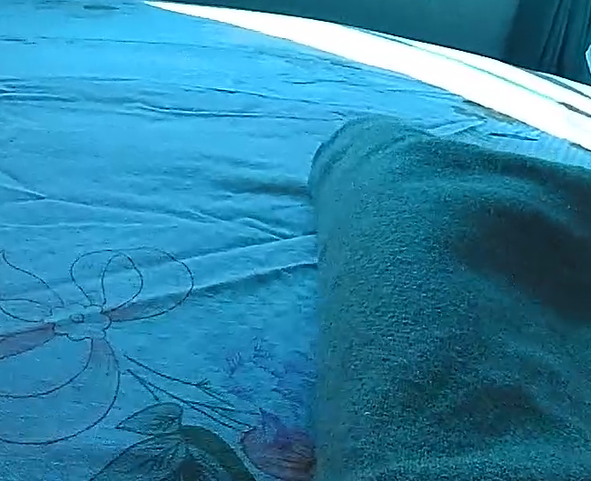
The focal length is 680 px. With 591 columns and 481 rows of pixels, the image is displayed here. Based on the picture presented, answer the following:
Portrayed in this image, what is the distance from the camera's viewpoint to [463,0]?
177.8 cm

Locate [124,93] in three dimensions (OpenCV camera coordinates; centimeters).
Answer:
(-12.6, -11.5, 50.4)

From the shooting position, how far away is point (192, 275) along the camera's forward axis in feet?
0.858

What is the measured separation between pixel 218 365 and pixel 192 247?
8.8 centimetres

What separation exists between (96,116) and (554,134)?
505 mm

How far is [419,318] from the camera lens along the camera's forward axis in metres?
0.181

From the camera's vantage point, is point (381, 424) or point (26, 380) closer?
point (381, 424)

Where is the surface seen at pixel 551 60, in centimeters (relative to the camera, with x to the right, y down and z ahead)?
(72.5, -51.1, 175.5)

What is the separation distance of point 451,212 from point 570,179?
0.071 meters

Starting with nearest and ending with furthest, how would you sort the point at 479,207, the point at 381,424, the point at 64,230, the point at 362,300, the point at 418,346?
the point at 381,424, the point at 418,346, the point at 362,300, the point at 479,207, the point at 64,230

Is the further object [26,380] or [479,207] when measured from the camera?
[479,207]

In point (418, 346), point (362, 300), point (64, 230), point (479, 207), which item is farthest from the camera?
point (64, 230)

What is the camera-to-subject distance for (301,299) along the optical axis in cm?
26.1

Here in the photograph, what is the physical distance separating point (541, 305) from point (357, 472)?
0.309 ft

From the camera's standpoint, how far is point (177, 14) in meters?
1.016

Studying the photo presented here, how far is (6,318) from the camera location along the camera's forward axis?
0.691ft

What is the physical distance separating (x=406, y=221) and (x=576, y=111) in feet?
2.852

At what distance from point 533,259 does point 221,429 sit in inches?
4.47

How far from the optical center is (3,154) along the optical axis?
0.362 meters

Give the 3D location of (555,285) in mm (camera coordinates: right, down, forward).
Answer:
(84, 11, 208)

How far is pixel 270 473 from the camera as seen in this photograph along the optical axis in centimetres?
16.9

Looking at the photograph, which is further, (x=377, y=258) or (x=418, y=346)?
(x=377, y=258)

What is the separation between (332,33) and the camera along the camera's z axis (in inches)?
42.81
